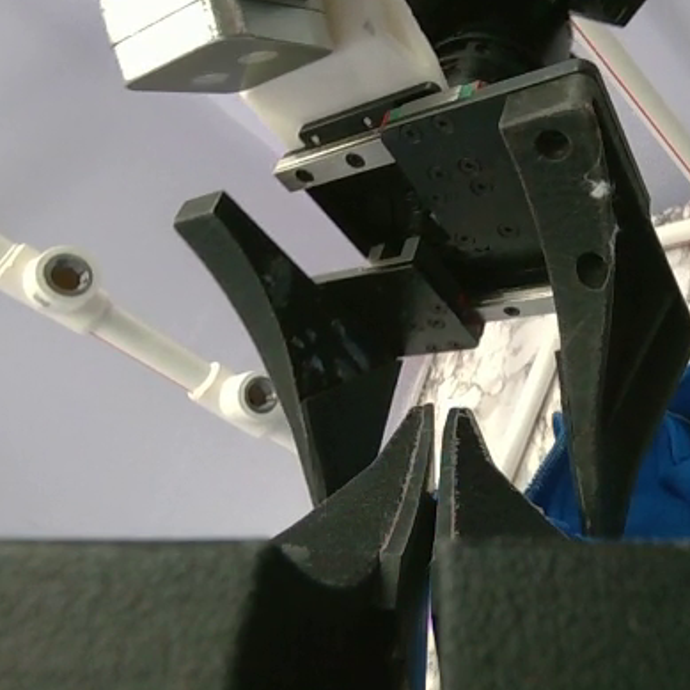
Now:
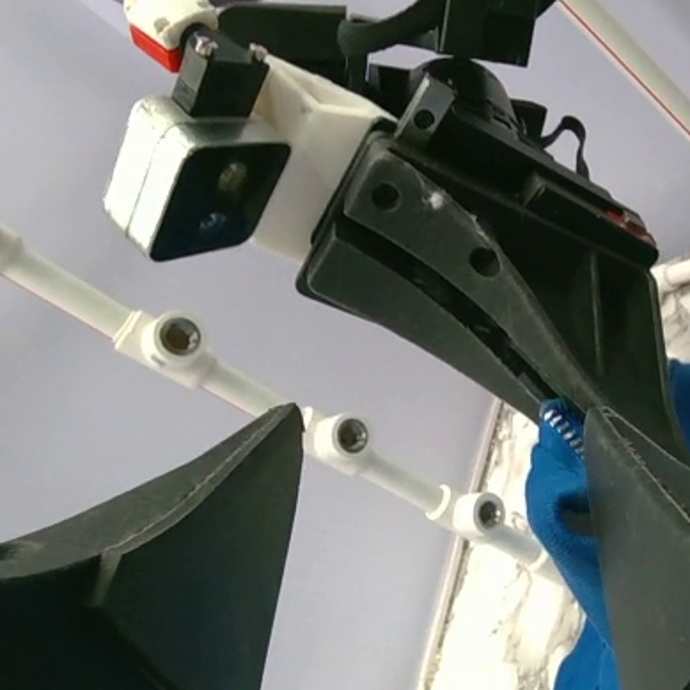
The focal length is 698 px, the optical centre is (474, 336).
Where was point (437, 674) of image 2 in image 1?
hidden
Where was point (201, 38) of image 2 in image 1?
moved
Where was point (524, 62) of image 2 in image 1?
moved
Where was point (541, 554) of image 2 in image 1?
hidden
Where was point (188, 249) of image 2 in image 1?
moved
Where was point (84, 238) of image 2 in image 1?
out of view
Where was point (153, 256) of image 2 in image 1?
moved
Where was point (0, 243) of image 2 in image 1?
out of view
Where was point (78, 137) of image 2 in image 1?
out of view
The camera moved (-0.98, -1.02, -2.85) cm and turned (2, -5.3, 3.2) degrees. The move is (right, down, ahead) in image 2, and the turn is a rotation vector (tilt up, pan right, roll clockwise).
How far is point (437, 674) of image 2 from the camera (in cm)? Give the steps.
In image 1: hidden, so can't triangulate
Estimated depth: about 77.9 cm
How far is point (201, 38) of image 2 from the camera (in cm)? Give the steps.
In image 1: it moved, so can't triangulate
Estimated depth: about 18.2 cm
